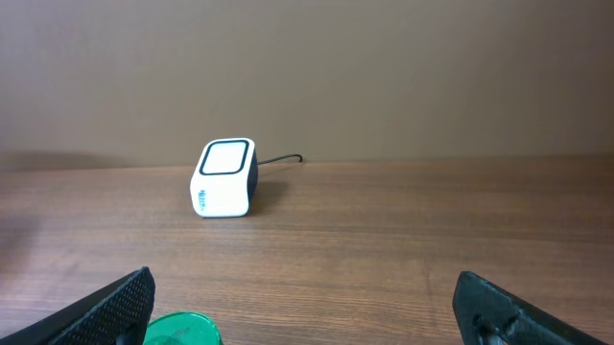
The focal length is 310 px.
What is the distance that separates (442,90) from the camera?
0.550 metres

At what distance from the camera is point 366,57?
1.785 feet

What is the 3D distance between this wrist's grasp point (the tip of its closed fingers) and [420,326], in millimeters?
244

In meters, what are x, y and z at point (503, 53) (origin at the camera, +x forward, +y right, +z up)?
(0.510, 0.330, 0.197)

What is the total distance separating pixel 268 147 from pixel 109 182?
1.124 feet

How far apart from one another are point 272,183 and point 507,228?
36.8 cm

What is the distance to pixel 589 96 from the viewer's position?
0.521 meters

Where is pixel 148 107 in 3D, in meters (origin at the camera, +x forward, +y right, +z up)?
(0.650, -0.327, 0.134)

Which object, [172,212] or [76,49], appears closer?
[172,212]

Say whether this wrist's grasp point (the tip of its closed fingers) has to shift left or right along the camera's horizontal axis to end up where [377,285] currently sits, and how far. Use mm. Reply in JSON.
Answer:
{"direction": "right", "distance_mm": 79}

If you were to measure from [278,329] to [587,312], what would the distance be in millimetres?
285

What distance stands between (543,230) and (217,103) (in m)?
0.570

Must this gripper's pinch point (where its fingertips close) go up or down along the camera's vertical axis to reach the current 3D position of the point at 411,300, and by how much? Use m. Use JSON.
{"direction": "down", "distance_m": 0.095}

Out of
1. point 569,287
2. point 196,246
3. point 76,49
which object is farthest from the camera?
point 76,49

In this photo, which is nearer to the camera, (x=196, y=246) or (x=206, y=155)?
(x=196, y=246)

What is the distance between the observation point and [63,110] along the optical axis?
2.238ft

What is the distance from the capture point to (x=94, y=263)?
1.357 ft

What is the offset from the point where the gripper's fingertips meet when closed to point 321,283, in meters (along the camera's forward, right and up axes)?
(0.249, 0.020, -0.088)

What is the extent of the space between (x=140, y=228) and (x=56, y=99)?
425 millimetres

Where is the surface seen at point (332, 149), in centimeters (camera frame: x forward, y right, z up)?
(63.1, 5.8, 4.6)

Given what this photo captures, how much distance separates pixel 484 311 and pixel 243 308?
0.942 feet

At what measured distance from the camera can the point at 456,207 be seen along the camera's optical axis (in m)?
0.450

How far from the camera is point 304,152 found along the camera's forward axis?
645 millimetres

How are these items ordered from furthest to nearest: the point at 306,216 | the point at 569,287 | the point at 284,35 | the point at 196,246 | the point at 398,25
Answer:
the point at 284,35, the point at 398,25, the point at 306,216, the point at 196,246, the point at 569,287

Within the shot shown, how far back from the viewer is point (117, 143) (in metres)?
0.700

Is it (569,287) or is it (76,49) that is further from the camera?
(76,49)

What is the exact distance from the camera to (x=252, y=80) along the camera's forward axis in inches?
23.34
